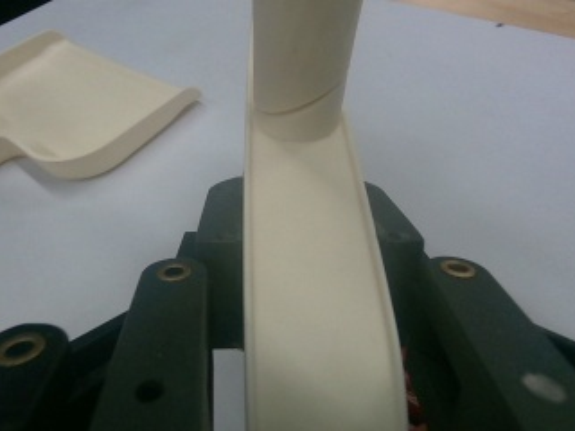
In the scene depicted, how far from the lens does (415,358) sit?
0.08 m

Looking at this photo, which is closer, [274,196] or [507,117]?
[274,196]

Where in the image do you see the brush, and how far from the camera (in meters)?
(306, 250), 0.076 meters

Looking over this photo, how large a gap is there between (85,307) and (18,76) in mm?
232

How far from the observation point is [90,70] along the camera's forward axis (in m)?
0.29

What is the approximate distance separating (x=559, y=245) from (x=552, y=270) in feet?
0.05

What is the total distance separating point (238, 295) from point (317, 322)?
19 mm

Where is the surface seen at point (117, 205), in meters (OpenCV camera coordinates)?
(-0.092, -0.005, 0.207)

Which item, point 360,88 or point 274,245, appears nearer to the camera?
point 274,245

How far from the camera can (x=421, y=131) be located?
0.22m

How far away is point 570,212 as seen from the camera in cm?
18.3

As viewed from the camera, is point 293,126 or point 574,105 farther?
point 574,105

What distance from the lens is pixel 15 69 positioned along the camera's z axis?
0.29m

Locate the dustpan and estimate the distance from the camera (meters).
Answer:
[53,99], 0.274 meters

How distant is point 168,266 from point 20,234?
172 mm

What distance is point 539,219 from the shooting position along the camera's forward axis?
0.18 meters

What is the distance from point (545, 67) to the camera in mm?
253

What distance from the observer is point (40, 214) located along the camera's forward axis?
0.21m

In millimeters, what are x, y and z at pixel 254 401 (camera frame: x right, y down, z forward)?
(-5, 29, 60)
